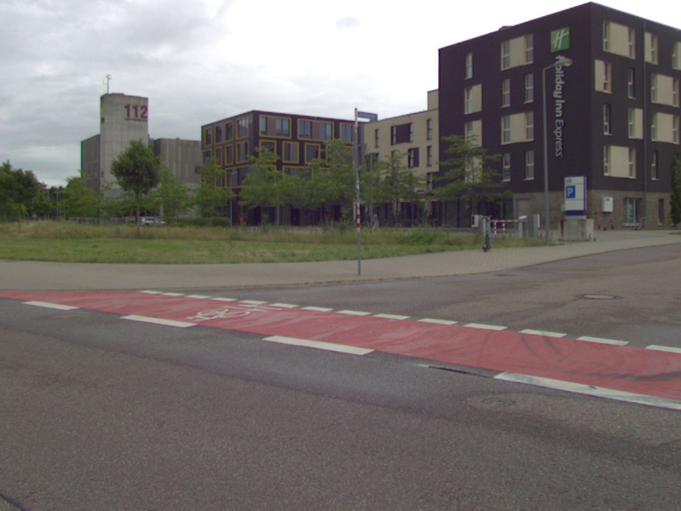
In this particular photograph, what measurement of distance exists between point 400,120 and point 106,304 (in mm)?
70389

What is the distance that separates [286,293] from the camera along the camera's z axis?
1180 centimetres

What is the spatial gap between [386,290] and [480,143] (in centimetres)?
4581

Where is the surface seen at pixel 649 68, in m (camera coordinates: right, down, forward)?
(24.34, -14.36, 51.09)

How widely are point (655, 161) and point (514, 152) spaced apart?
11005 millimetres

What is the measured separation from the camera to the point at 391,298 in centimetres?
1083

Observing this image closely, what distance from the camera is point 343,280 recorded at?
14170 millimetres

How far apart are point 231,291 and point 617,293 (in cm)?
684

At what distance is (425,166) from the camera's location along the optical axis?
246ft

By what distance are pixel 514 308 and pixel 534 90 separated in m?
44.9

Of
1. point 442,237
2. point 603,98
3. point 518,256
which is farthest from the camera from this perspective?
point 603,98

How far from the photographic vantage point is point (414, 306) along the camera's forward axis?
10047 mm

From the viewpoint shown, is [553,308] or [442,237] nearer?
[553,308]

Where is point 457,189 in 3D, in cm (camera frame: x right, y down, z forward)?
(841, -469, 4690)

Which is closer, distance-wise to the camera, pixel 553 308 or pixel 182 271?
pixel 553 308

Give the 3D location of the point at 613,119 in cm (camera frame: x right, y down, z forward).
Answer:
(2028, -984, 4843)

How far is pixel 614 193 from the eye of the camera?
4884 centimetres

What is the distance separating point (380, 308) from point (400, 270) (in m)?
7.40

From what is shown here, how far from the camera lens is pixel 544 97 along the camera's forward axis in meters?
49.9

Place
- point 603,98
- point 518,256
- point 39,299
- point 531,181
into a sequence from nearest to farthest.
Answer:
point 39,299
point 518,256
point 603,98
point 531,181

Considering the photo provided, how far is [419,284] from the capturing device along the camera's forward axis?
13235mm

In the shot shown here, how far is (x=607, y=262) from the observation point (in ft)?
63.7
